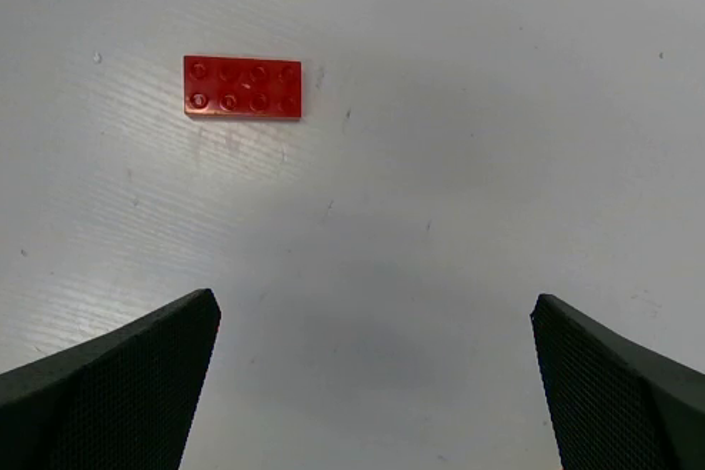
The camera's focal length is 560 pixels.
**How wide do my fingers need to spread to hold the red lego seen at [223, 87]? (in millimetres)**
32 millimetres

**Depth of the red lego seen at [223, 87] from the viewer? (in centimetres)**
30.4 centimetres

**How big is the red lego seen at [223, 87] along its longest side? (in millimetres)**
62 millimetres

